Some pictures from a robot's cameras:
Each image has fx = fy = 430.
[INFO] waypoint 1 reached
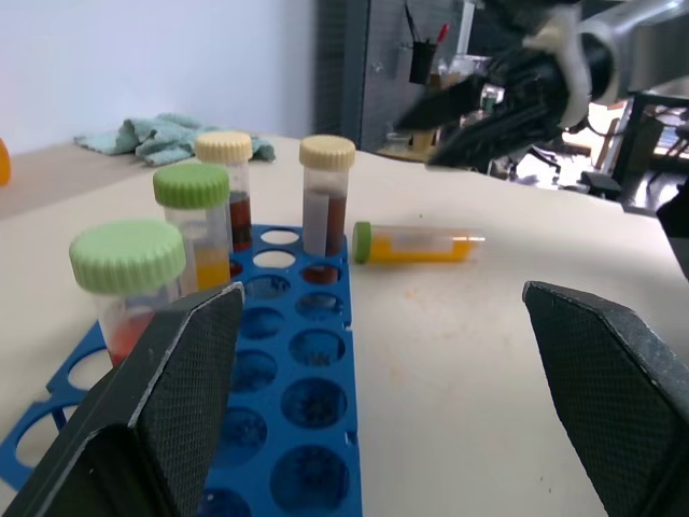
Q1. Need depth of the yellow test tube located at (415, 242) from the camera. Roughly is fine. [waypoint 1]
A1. 36 centimeters

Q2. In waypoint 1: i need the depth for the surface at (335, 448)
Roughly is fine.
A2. 16 centimeters

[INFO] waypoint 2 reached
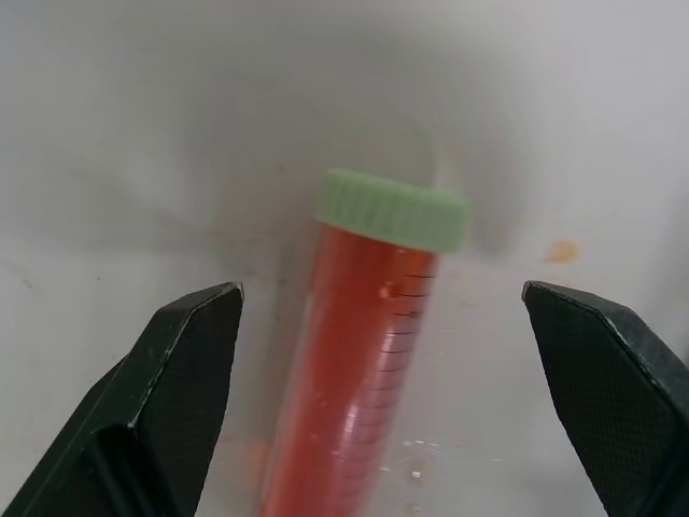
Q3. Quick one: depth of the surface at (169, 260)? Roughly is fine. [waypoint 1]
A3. 14 centimeters

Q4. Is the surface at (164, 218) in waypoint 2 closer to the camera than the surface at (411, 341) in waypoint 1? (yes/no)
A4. Yes

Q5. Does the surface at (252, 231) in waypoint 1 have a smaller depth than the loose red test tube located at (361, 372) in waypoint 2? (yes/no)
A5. No

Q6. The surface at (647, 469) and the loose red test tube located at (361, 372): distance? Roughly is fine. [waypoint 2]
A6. 6 centimeters

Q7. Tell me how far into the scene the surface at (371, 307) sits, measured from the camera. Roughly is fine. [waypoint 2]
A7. 10 centimeters

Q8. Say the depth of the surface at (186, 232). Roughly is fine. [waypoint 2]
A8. 11 centimeters

